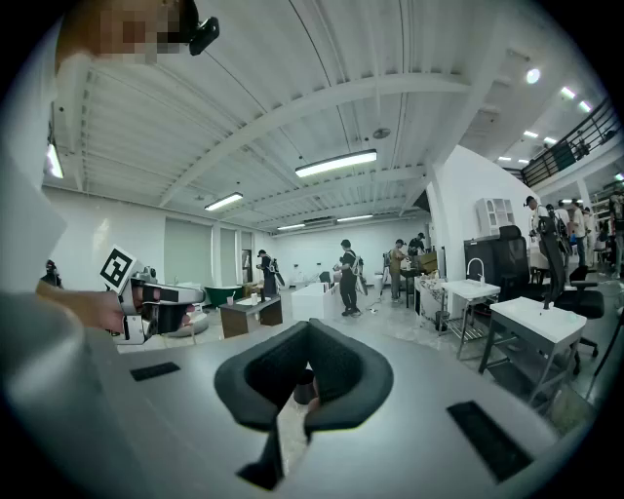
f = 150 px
Between the surface at (200, 178) and the surface at (341, 210), how far is it? I need it in m. -> 3.92 meters
Depth of the surface at (358, 320) from the viewer? I need it in m. -> 2.66 meters
Measure the surface at (224, 272) to the surface at (358, 320), straight line. I need it in m. -> 4.39 meters
Can you estimate how far the surface at (207, 133) is from the surface at (421, 164)? I need it in m. -> 3.60 meters
Which one's further back, the surface at (341, 210) or the surface at (292, 271)? -> The surface at (292, 271)
Give me the depth of the surface at (207, 133). I need it in m. -> 1.34 meters
For this image, determine the depth of the surface at (224, 272). I need it in m. -> 4.62 meters
